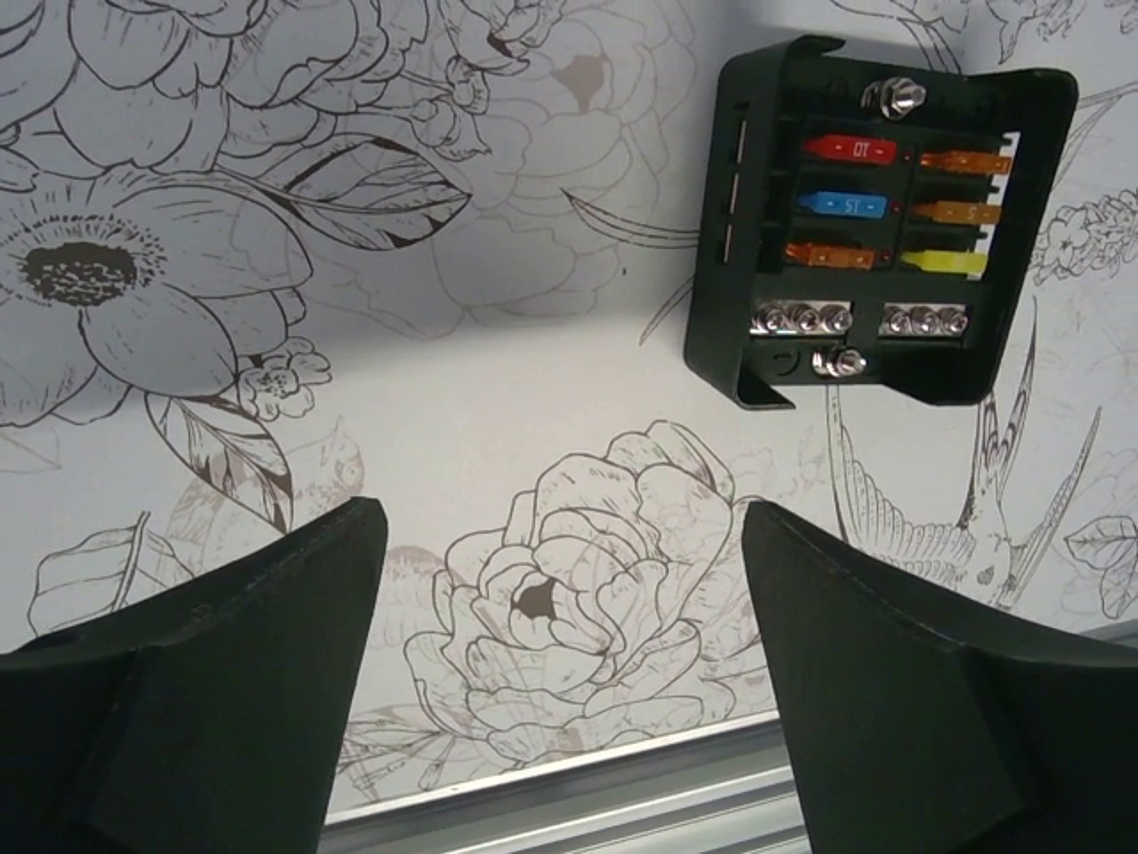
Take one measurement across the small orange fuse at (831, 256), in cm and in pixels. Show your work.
Physical size ~ 2.2 cm
Edge pixels: (786, 252), (873, 260)
Size in the image = sqrt((873 - 786)**2 + (260 - 252)**2) = 87 px
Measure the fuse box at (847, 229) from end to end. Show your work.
Physical size ~ 9.0 cm
Edge pixels: (704, 211), (1030, 254)
Size in the image = sqrt((1030 - 704)**2 + (254 - 211)**2) = 329 px
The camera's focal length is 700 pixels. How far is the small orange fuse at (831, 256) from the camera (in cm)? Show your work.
Distance = focal length * physical size / size in the image = 700 * 2.2 / 87 = 17.7 cm
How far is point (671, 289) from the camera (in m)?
0.201
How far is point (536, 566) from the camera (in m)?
0.223
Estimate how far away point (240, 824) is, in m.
0.087
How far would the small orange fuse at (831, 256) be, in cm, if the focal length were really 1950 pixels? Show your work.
Distance = focal length * physical size / size in the image = 1950 * 2.2 / 87 = 49.3 cm
